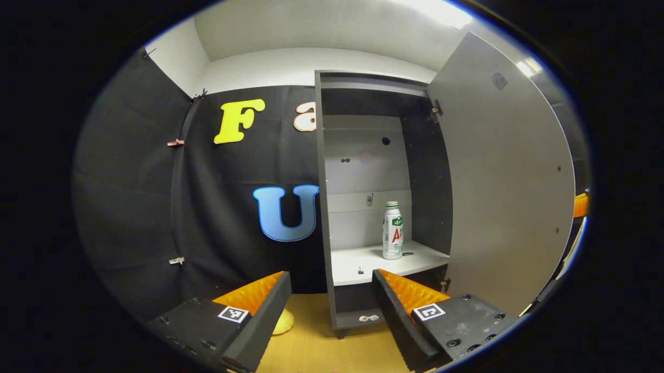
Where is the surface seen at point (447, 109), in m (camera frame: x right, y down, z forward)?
(0.316, -0.243, 0.352)

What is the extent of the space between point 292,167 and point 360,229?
466 millimetres

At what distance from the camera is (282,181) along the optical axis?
2.676 feet

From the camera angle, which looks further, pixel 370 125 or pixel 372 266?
pixel 370 125

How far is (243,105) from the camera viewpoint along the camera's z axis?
787 millimetres

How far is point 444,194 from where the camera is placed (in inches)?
17.26

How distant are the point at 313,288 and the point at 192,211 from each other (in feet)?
2.56

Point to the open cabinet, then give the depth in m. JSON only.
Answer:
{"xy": [324, 210], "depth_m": 0.338}

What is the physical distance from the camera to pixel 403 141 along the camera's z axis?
68.4 centimetres

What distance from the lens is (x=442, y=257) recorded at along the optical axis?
0.40 m

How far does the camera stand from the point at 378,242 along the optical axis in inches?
25.10

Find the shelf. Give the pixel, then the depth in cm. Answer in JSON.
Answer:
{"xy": [362, 260], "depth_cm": 48.2}

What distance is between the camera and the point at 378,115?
2.147 ft

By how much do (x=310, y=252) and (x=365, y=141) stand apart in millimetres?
644

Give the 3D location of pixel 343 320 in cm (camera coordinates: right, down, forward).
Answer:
(4.1, 49.0, 39.8)

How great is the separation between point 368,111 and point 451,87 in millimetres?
352

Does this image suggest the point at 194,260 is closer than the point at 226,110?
Yes

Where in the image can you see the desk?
(329, 346)

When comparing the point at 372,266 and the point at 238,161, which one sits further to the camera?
the point at 238,161

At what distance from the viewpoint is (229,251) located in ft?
2.31
